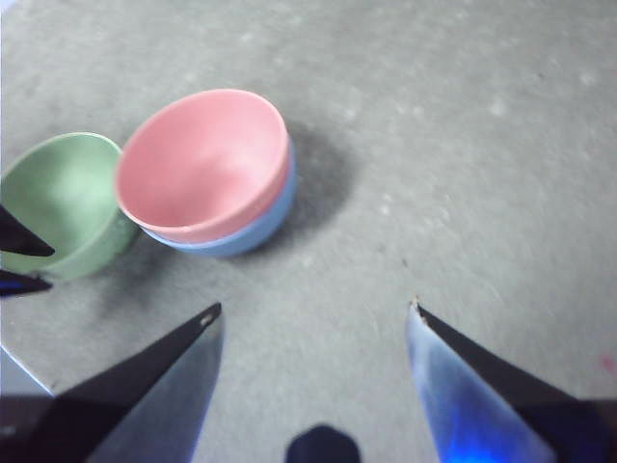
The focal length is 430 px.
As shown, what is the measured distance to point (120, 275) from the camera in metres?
0.43

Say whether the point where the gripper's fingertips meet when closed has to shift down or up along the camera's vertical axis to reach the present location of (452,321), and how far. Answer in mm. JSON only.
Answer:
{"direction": "down", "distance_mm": 46}

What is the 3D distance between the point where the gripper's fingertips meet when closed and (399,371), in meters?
0.23

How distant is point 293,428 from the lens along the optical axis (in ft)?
1.09

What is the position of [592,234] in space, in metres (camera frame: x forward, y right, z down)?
(0.348, 0.220, 0.004)

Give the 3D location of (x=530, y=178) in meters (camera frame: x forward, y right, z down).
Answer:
(0.382, 0.188, -0.045)

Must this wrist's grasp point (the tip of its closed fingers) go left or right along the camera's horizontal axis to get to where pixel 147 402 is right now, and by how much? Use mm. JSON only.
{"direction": "left", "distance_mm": 32}

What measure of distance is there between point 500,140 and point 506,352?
19.5cm

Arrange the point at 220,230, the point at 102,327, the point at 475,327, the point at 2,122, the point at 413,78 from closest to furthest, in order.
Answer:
the point at 220,230
the point at 475,327
the point at 102,327
the point at 413,78
the point at 2,122

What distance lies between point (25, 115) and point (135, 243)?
0.28 meters

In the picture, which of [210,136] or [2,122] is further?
[2,122]

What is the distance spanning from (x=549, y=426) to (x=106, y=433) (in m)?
0.07

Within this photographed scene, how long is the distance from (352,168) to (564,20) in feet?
0.91

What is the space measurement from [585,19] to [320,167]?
1.037 ft

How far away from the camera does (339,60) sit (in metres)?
0.50

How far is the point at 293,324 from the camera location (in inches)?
14.47

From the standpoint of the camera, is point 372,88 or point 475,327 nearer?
point 475,327

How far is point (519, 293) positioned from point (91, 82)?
561 millimetres

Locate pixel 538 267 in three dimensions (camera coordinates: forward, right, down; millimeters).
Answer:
(346, 176, 30)

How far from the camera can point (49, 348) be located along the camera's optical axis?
40.4 cm

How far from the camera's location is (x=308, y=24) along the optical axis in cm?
53.6

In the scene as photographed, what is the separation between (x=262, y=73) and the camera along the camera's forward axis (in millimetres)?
513

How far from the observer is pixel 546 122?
1.326 feet

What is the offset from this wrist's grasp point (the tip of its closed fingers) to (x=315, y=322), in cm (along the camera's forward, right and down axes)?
(23.1, 0.0, 5.2)

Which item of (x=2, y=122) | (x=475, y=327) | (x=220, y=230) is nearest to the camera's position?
(x=220, y=230)

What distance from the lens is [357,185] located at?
0.42 m

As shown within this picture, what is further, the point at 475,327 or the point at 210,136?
the point at 210,136
